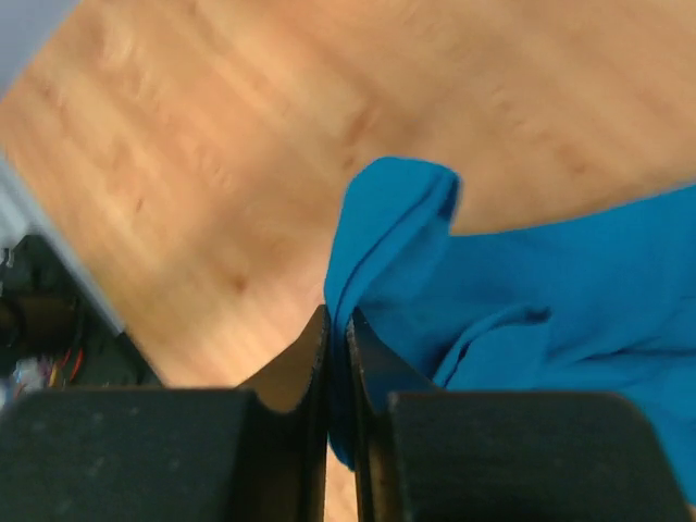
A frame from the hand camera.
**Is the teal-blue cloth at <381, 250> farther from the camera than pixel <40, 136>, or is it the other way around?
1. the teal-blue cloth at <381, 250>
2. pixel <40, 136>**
2

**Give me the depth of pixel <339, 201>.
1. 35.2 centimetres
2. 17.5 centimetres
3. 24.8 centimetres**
1

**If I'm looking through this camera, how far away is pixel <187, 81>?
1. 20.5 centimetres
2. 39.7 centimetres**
2

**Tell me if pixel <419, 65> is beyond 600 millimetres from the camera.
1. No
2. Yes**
1

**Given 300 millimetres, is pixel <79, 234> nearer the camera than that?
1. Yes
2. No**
2

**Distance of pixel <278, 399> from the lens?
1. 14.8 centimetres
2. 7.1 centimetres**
2

